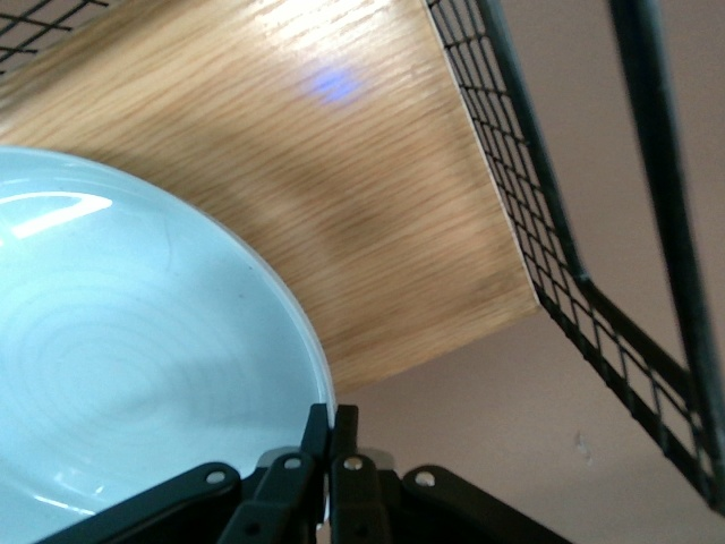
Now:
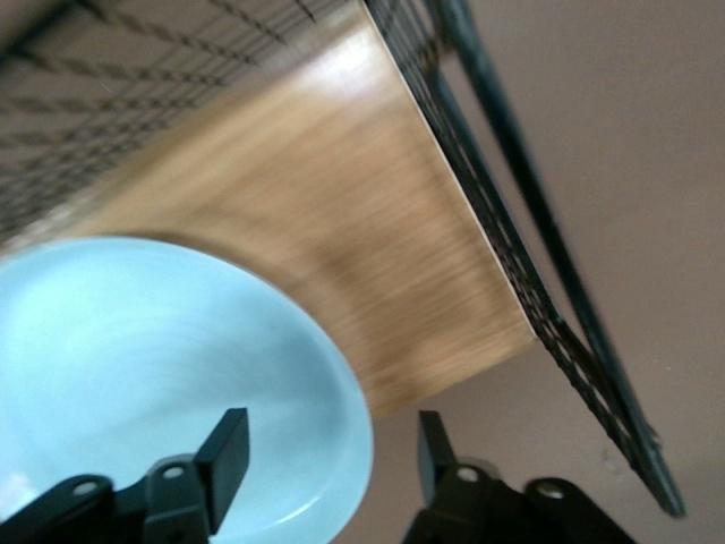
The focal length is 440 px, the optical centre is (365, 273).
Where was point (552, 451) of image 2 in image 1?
[525, 433]
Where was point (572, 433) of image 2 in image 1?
[547, 415]
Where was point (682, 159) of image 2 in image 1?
[689, 131]
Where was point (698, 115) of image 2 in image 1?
[711, 83]
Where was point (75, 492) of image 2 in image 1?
on the gripper
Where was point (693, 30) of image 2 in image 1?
out of view
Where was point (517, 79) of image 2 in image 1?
[524, 27]
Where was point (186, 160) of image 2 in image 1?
[130, 54]
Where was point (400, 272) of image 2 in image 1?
[390, 218]
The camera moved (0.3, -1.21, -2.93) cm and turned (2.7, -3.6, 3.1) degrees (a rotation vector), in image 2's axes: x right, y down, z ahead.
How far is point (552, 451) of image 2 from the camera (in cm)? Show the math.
Match in image 1: (525, 433)
Lens distortion: small
Corrected for the turn = (525, 433) rotated by (-2.7, 3.6, -3.1) degrees = (570, 451)
Disparity in x = 570 - 552 = 18 px
Pixels from centre = 570 - 365 = 205 px
Depth = (focal length · move right - pixels from centre · move ahead) / disparity = (440 · 0.3 - 205 · (-2.93)) / 18 = (132 - (-600.65)) / 18 = 732.65 / 18 = 40.7 cm
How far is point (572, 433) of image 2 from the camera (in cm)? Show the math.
Match in image 1: (547, 415)
Lens distortion: small
Corrected for the turn = (547, 415) rotated by (-2.7, 3.6, -3.1) degrees = (592, 432)
Disparity in x = 592 - 572 = 20 px
Pixels from centre = 592 - 365 = 227 px
Depth = (focal length · move right - pixels from centre · move ahead) / disparity = (440 · 0.3 - 227 · (-2.93)) / 20 = (132 - (-665.11)) / 20 = 797.11 / 20 = 39.9 cm
